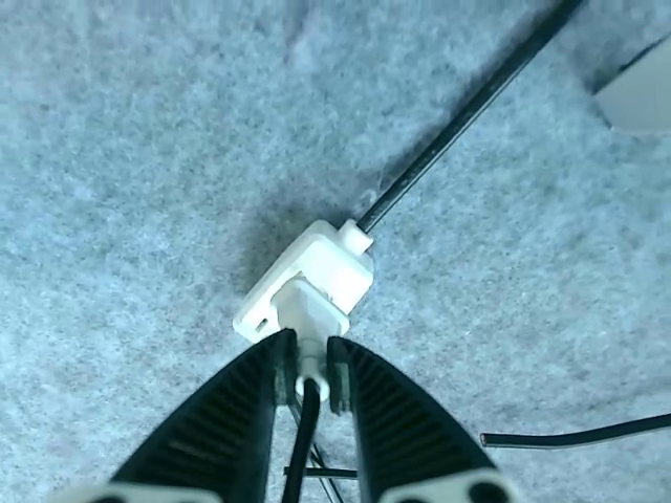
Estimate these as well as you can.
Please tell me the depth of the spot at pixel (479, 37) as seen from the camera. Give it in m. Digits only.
0.141
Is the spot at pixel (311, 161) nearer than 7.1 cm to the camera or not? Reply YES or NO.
NO
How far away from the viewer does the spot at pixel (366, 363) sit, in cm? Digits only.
11.2
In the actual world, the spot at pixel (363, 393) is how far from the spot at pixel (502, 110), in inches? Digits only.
3.9
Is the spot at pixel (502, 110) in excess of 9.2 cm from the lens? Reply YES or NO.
YES
